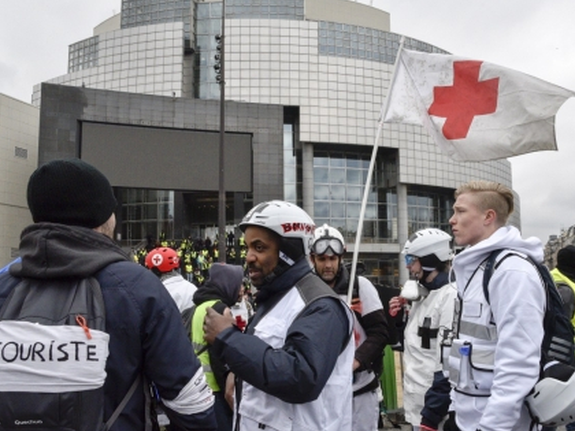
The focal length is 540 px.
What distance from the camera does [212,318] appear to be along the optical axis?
2221mm

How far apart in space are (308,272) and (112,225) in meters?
0.86

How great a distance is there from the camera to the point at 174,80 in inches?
1843

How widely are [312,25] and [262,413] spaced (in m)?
48.6

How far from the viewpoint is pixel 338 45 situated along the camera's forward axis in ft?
158

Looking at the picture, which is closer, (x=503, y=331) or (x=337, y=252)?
(x=503, y=331)

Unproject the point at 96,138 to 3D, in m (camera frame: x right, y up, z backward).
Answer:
(-12.73, 5.10, -37.27)

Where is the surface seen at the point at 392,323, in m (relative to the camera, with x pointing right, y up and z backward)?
(1.18, -1.22, -5.99)

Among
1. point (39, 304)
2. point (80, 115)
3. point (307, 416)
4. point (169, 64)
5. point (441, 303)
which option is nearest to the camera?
point (39, 304)

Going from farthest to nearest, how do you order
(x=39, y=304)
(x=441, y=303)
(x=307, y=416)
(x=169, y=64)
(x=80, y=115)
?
(x=169, y=64), (x=80, y=115), (x=441, y=303), (x=307, y=416), (x=39, y=304)

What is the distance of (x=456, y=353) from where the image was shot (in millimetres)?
2703

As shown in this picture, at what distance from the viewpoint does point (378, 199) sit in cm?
4786

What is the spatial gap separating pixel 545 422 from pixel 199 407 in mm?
1545

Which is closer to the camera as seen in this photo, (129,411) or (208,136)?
(129,411)

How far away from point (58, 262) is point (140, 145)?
37153 millimetres

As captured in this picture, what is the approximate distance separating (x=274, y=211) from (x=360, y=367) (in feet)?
7.41

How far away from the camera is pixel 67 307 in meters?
1.67

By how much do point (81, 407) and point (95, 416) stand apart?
0.06 meters

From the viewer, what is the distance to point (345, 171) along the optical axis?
46.8 metres

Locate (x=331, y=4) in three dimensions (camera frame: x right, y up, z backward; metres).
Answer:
(4.46, 20.84, -54.27)

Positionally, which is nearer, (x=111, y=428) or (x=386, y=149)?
(x=111, y=428)

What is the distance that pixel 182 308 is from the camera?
18.3 feet

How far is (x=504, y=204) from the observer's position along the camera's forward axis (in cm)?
291
